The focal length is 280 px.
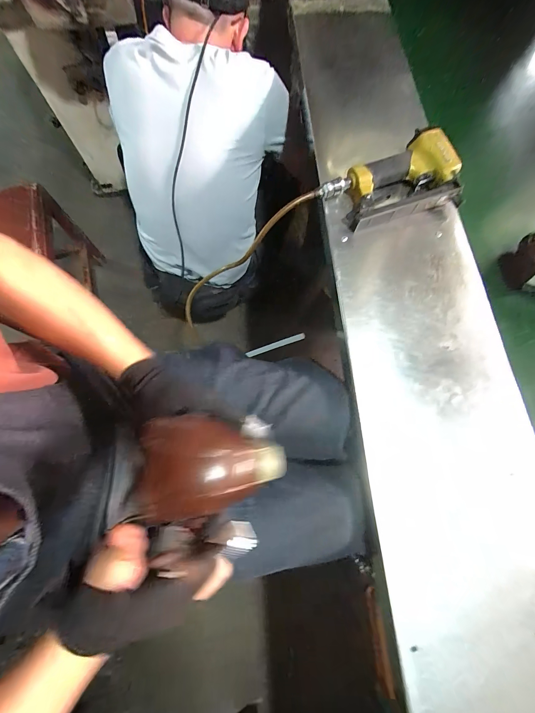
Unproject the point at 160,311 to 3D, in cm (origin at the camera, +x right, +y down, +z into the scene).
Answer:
(-46.5, -19.6, 122.7)

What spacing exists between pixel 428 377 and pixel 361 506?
0.637 ft

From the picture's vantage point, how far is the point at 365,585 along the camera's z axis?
3.049ft

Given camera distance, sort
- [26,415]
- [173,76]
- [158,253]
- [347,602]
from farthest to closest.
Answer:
[347,602] → [158,253] → [173,76] → [26,415]

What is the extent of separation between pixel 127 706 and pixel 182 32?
1757 mm

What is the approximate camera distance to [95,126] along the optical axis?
3.267ft

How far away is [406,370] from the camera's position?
0.393m

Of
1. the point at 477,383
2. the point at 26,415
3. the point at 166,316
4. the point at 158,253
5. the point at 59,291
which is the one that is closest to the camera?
the point at 26,415

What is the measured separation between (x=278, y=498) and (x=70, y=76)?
1300mm

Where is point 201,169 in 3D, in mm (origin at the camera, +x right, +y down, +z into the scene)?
(-156, -439, 661)

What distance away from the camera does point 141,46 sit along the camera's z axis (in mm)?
574

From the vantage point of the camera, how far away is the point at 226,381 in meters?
0.406

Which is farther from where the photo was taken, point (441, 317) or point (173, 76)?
point (173, 76)

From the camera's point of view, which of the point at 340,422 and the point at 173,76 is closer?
the point at 340,422

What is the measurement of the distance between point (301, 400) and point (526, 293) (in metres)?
0.420

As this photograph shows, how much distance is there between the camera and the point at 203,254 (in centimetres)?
78.7

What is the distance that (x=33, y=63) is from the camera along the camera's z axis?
0.852 meters

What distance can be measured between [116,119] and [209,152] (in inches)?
9.12

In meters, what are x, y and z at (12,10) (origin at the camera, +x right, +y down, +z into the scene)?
(-0.627, -0.852, 0.693)

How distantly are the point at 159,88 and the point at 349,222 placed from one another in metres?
0.502

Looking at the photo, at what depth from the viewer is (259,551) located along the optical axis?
0.344 meters

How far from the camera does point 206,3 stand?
588 mm

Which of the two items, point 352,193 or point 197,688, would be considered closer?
point 352,193
